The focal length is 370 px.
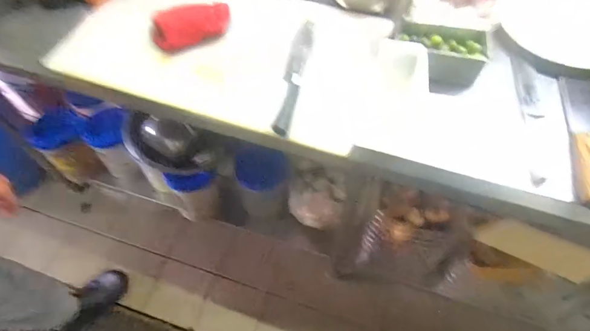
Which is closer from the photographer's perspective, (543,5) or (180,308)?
(543,5)

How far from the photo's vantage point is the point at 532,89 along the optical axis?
25.98 inches

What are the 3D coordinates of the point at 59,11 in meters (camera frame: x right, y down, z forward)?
(-0.497, -0.324, 0.790)

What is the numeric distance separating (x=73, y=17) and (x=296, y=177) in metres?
0.688

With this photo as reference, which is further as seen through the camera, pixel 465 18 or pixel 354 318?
pixel 354 318

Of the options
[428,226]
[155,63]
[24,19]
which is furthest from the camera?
[428,226]

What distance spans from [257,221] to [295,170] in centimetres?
22.0

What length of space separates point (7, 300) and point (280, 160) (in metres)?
0.799

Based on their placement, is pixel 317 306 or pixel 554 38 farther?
pixel 317 306

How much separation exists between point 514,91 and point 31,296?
1282 millimetres

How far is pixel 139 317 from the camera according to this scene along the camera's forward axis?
1.220 m

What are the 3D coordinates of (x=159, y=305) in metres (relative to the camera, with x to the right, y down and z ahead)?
(-0.449, 0.467, 1.245)

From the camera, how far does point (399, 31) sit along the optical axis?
0.717 meters

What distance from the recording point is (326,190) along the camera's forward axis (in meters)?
1.132

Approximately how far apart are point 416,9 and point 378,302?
88.0cm

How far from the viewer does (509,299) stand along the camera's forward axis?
3.472 ft

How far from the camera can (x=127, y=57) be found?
69.5cm

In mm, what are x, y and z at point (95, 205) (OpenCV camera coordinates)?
(-746, 148, 1399)

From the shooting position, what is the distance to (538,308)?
1.016 meters

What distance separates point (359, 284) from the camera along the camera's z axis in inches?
48.66

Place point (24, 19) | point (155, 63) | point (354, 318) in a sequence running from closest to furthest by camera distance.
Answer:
point (155, 63)
point (24, 19)
point (354, 318)

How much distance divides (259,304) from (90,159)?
77.3cm

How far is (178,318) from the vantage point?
1.250 m
